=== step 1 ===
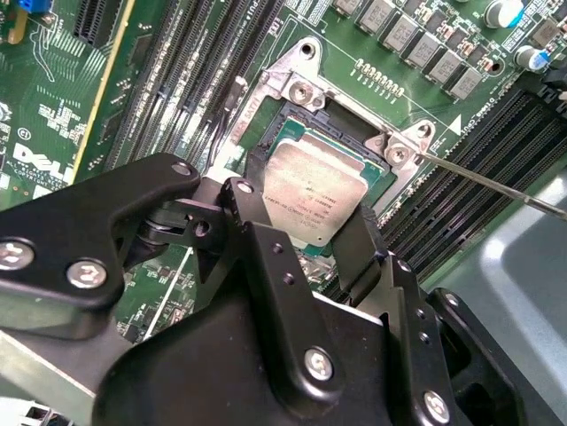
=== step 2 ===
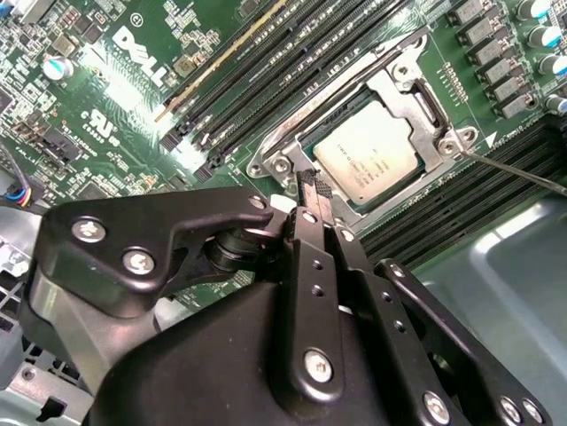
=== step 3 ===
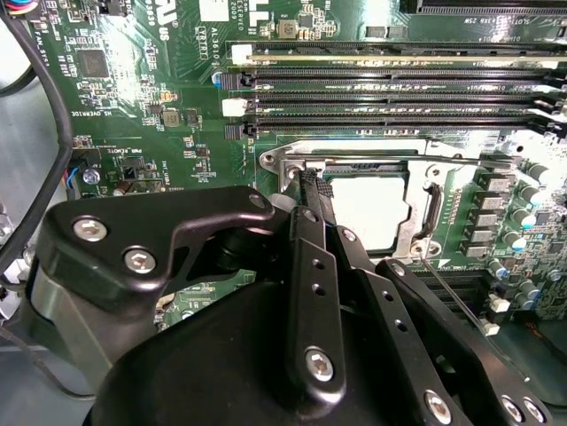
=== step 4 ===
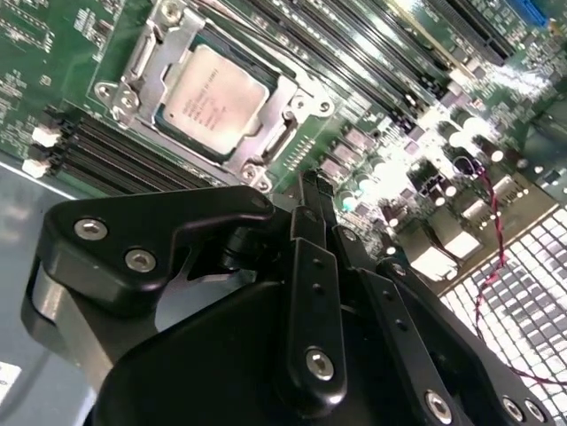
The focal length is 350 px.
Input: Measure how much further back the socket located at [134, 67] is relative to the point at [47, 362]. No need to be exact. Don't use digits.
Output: one inch
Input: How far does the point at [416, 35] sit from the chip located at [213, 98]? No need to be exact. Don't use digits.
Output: four inches
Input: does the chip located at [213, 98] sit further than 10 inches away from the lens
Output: no
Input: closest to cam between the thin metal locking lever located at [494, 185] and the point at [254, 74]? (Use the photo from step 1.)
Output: the thin metal locking lever located at [494, 185]
